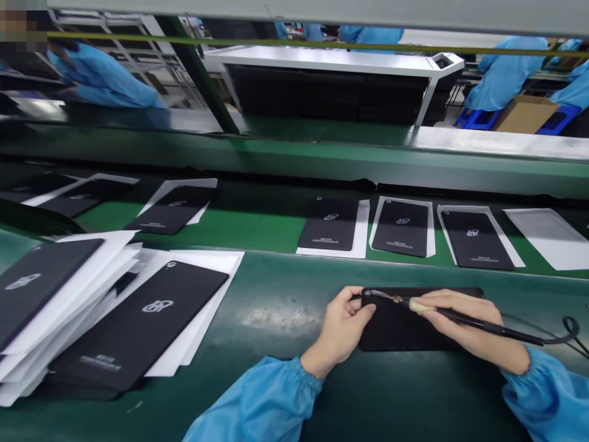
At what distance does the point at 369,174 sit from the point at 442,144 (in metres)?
0.468

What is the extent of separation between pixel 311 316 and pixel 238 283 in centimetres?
16.6

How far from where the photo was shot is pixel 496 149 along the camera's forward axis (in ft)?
1.953

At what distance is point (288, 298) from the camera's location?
0.385 metres

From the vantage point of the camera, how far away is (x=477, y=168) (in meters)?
0.508

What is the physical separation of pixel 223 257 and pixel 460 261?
516 millimetres

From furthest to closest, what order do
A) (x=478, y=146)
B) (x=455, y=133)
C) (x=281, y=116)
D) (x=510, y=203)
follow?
(x=281, y=116) → (x=455, y=133) → (x=478, y=146) → (x=510, y=203)

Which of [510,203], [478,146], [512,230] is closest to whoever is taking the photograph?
[512,230]

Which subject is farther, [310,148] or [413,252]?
[310,148]

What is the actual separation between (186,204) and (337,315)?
21.58 inches

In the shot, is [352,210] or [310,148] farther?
[310,148]

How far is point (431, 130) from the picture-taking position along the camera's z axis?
2.812 feet

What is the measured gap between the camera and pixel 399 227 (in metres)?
0.435

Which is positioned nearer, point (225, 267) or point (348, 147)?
point (225, 267)

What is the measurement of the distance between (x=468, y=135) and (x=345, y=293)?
109.5cm

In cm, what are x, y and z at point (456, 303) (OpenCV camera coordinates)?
(19.5, 13.6, 19.3)

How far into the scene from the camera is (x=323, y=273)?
398 millimetres

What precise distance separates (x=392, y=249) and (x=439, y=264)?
0.112 m

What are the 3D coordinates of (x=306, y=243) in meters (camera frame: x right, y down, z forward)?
(0.031, 0.069, 0.462)

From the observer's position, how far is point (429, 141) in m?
0.747

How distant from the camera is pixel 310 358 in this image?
0.261 metres

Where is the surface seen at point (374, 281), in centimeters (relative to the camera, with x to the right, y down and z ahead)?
(15.5, 16.1, 36.0)

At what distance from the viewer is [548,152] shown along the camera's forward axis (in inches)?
20.88
